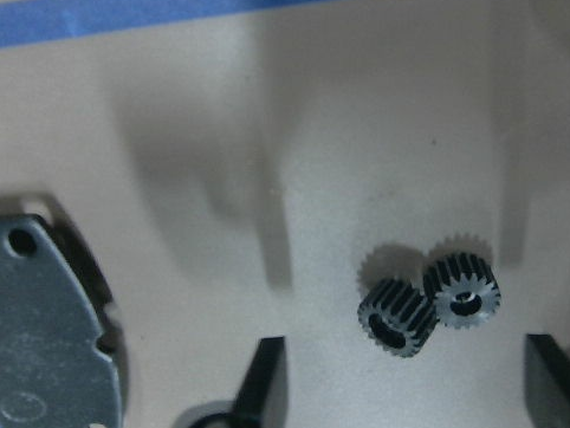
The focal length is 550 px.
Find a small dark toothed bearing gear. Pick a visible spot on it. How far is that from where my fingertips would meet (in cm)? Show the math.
Where the fingertips would meet: at (404, 360), depth ≈ 16.0 cm
Small dark toothed bearing gear: at (396, 315), depth ≈ 15.8 cm
Forward = object depth - fingertip depth = 15.8 - 16.0 = -0.2 cm
Right of the fingertips ≈ -0.2 cm
Down from the fingertips ≈ -1.4 cm
Straight-line distance = √(forward² + right² + down²) = √((-0.2)² + (-0.2)² + (-1.4)²) = 1.4 cm
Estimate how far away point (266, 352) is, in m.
0.141
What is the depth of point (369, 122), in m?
0.144
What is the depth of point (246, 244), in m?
0.158
